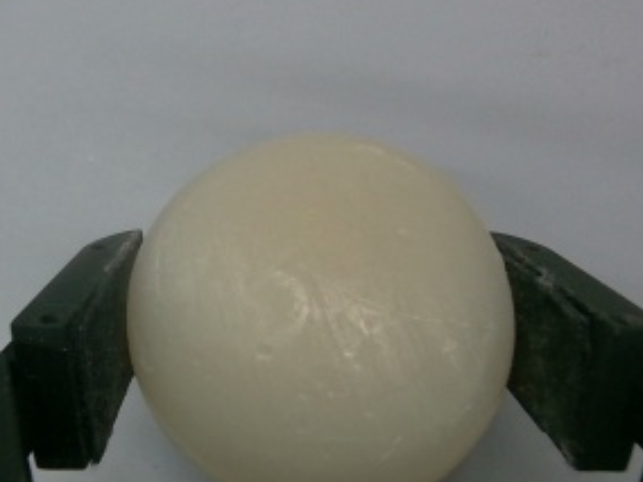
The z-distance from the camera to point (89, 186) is 13.7 cm.
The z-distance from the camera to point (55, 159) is 14.0 cm.
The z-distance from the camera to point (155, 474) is 10.9 cm.
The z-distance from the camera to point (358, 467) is 6.8 cm.
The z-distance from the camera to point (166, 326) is 7.5 cm.
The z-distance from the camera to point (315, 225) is 7.8 cm.
